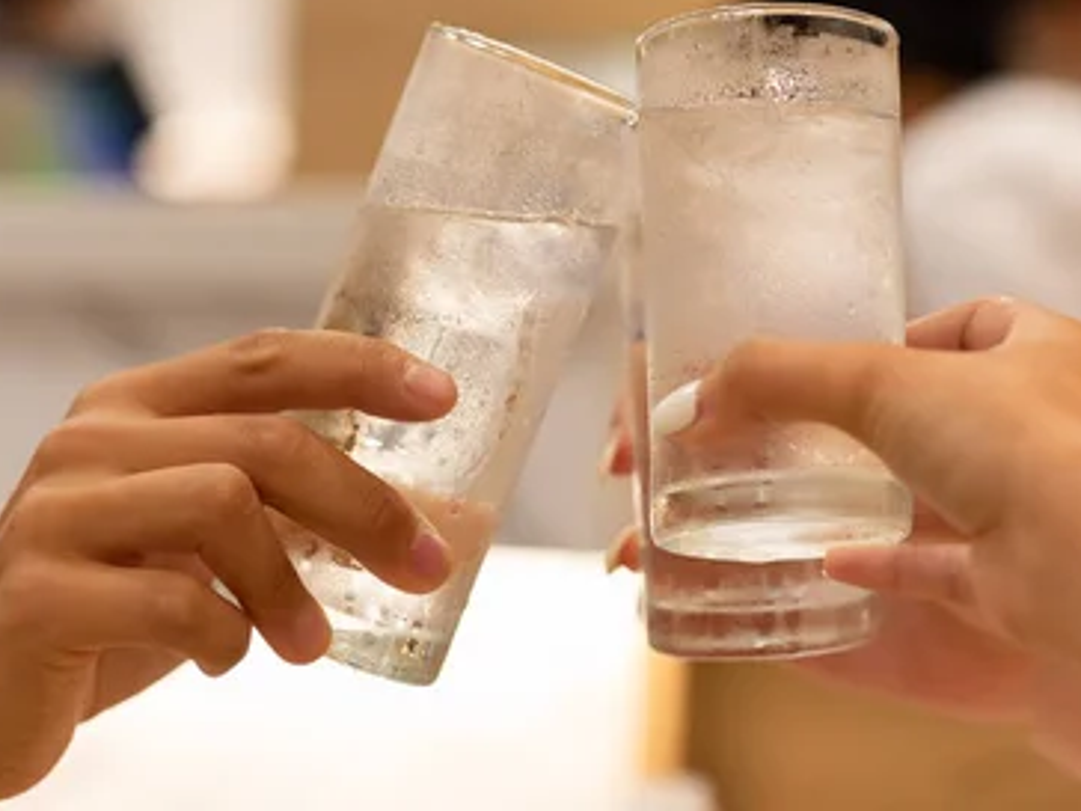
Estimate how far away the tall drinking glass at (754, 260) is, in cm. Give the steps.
Edges: (762, 2), (775, 656)
Physical span ≈ 20.4 cm
Span in pixels = √((775 − 762)² + (656 − 2)²) = 654 px
Focal length ≈ 1960 px
Depth = focal length × physical span ÷ span in pixels = 1960 × 20.4 ÷ 654 = 61.1 cm
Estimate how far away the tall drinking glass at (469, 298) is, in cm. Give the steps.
Edges: (560, 67), (333, 661)
Physical span ≈ 21.6 cm
Span in pixels = √((560 − 333)² + (661 − 67)²) = 636 px
Depth = focal length × physical span ÷ span in pixels = 1960 × 21.6 ÷ 636 = 66.6 cm
